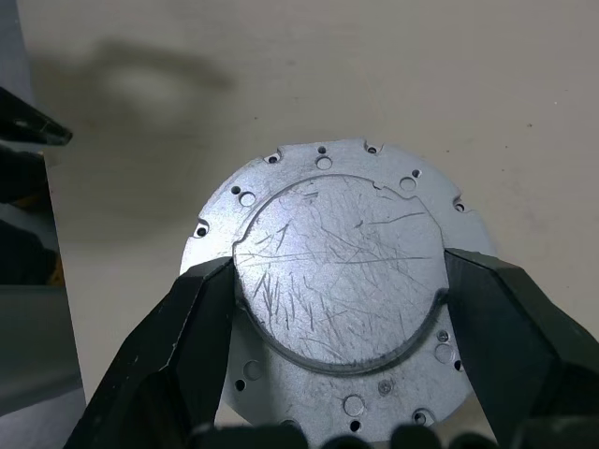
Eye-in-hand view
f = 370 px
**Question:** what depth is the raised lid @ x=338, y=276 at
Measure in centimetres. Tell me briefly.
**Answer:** I'd say 9.6 cm.

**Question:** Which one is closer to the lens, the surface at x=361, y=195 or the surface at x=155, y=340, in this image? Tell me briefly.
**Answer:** The surface at x=155, y=340, by the look of it.

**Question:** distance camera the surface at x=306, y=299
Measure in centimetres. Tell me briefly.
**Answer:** Somewhere near 9.5 cm.

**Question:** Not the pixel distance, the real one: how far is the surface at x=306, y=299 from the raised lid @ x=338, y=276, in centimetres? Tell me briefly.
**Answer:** The distance is about 1.0 cm.

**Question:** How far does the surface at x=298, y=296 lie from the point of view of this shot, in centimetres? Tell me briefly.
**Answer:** It's about 9.5 cm away.

